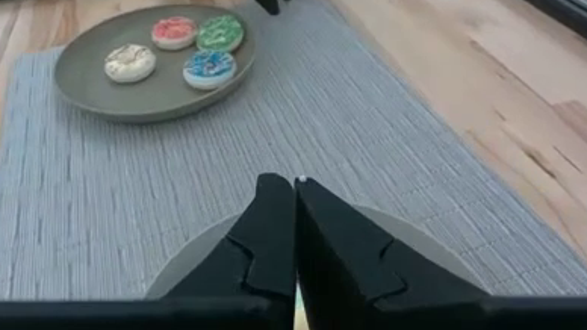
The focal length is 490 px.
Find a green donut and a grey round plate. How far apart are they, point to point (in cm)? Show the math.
Green donut: pixel (221, 31), depth ~ 52.4 cm
Grey round plate: pixel (155, 100), depth ~ 44.8 cm
Gap in the image plane ~ 9.5 cm
Depth gap = 52.4 - 44.8 = 7.6 cm
Straight-line distance = sqrt(gap in the image plane**2 + depth gap**2) = sqrt(9.5**2 + 7.6**2) = 12.2 cm
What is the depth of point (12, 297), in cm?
30.4
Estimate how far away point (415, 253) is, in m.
0.070
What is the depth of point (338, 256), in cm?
7.0
